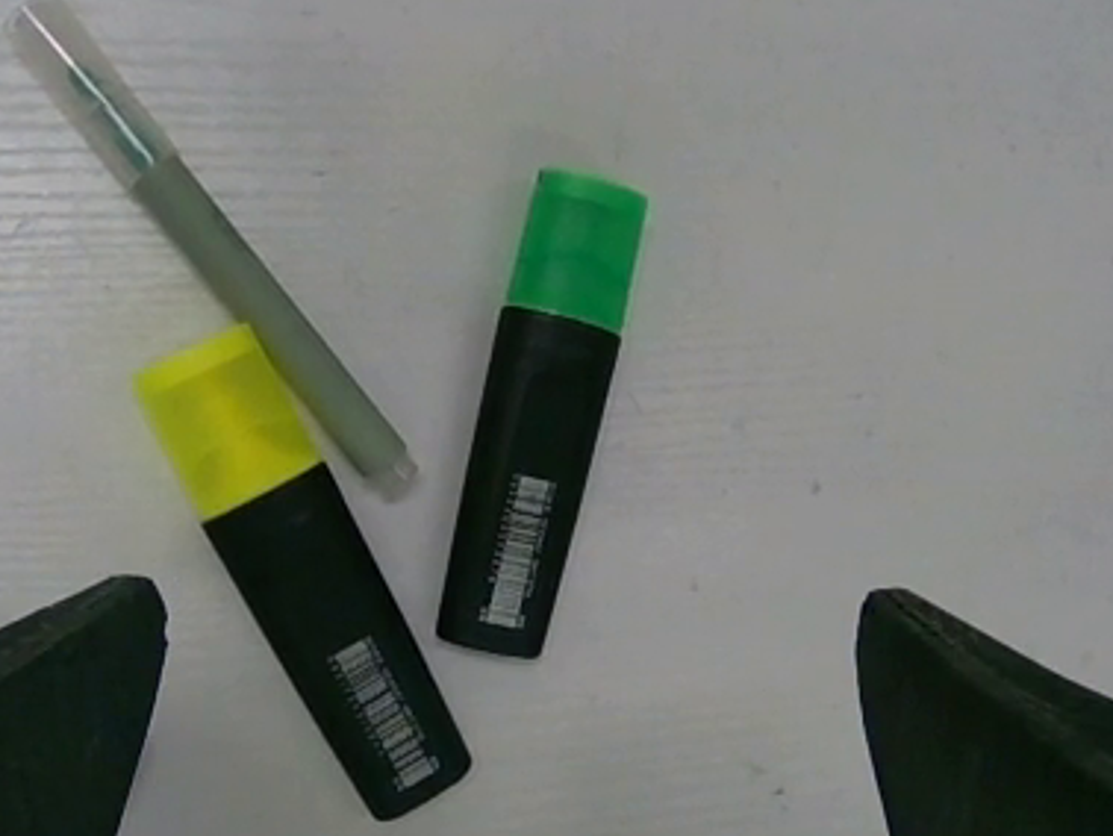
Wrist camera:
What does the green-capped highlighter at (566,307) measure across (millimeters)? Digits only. 26
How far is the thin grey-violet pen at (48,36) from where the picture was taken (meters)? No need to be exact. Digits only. 0.23
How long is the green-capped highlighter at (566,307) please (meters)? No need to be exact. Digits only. 0.10
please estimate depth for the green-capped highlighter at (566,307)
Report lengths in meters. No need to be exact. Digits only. 0.24
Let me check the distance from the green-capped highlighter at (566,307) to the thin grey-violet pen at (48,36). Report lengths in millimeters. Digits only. 117
